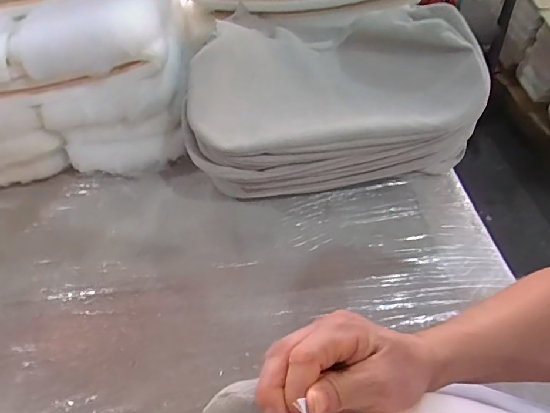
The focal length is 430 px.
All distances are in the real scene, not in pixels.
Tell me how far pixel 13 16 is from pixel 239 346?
24.98 inches

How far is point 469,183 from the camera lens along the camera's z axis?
5.350 ft

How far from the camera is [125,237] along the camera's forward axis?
72.6 cm

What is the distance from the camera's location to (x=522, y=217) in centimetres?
150.0

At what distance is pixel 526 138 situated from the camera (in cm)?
165.2

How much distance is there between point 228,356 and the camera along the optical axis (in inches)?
23.03

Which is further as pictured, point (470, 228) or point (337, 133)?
point (470, 228)

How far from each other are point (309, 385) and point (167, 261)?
443 mm

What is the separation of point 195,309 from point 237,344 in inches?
3.19

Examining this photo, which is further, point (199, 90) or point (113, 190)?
point (113, 190)

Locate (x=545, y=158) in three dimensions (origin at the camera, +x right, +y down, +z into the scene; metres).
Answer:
(0.996, -0.175, 1.577)

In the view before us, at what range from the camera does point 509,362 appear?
370mm

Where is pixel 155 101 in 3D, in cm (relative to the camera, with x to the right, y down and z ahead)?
(-19.6, -17.3, 70.3)

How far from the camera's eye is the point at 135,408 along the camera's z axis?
1.831 ft

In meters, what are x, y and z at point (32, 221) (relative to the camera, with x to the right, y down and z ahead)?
(-0.426, 0.027, 0.755)

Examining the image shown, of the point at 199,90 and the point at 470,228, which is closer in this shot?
the point at 199,90

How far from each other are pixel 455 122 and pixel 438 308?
0.885 ft

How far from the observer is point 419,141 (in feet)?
2.07

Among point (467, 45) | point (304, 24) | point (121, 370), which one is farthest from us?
point (304, 24)

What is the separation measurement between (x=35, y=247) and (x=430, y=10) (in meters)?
0.74

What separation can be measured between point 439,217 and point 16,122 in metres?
0.71

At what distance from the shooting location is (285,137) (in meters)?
0.62

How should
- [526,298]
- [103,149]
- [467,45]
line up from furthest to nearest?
[103,149]
[467,45]
[526,298]
